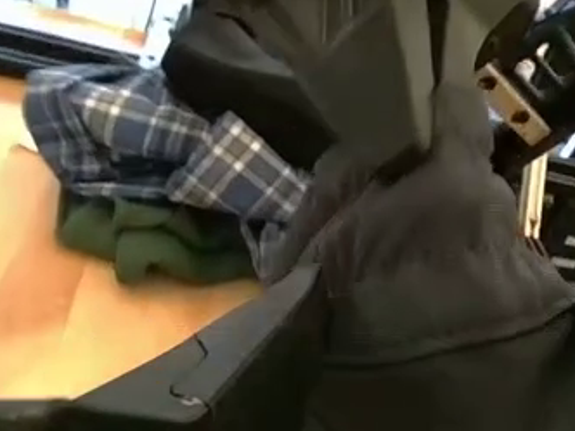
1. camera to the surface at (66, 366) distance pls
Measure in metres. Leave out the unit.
0.374
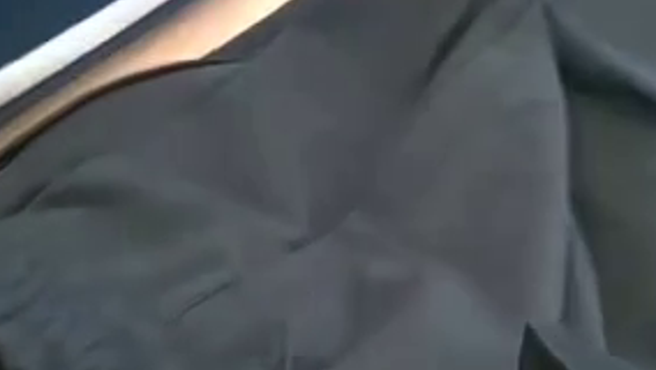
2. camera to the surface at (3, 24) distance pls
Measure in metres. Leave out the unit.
0.341
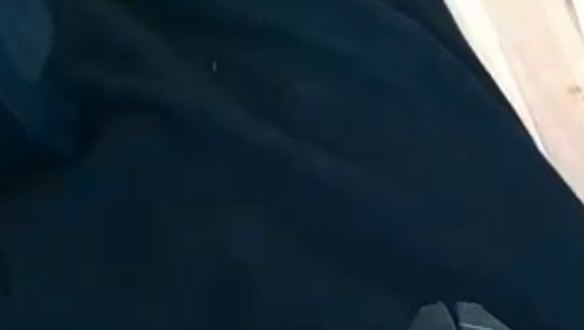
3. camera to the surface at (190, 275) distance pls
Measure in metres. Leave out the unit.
0.221
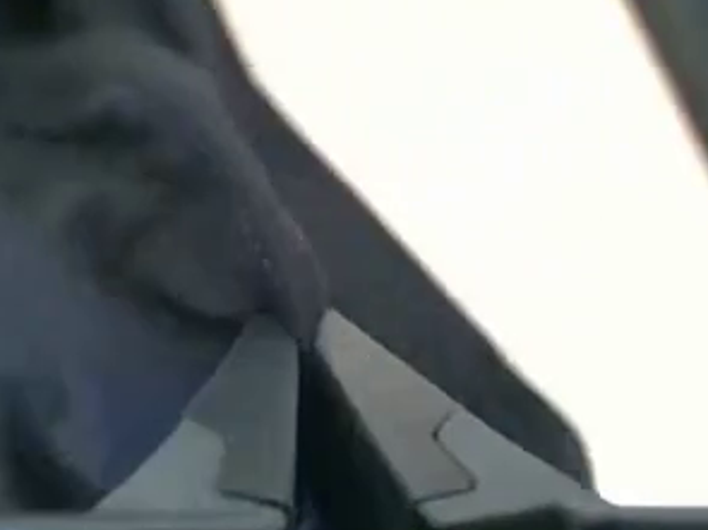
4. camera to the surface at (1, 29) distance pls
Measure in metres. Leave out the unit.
0.163
